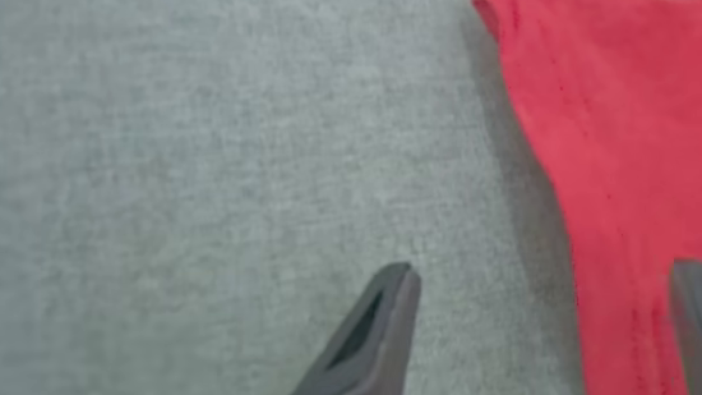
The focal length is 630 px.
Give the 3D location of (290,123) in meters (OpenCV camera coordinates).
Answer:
(-0.013, -0.017, 0.153)

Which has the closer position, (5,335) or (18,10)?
(5,335)

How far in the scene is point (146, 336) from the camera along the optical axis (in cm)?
13.2

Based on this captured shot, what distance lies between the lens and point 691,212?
0.144 metres

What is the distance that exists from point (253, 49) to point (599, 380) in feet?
0.361

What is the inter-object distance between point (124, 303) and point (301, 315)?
0.032 meters

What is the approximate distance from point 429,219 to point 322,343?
0.035 meters

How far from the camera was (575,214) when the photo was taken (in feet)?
0.455

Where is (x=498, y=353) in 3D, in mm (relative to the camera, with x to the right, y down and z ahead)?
(31, 33, 134)

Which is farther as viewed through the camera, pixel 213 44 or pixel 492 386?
pixel 213 44

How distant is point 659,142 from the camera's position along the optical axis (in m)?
0.150

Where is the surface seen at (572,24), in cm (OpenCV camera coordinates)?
(5.6, -4.5, 15.7)

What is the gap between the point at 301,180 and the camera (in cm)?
14.7

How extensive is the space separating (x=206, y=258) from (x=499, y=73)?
0.083 metres

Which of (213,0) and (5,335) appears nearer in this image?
(5,335)

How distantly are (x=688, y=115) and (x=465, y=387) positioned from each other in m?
0.092

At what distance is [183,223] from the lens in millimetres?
141

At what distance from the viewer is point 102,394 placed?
0.128 m

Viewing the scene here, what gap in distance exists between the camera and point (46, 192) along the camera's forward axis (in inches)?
5.62

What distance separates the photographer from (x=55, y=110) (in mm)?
151

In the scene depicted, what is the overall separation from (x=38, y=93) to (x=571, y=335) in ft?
0.406
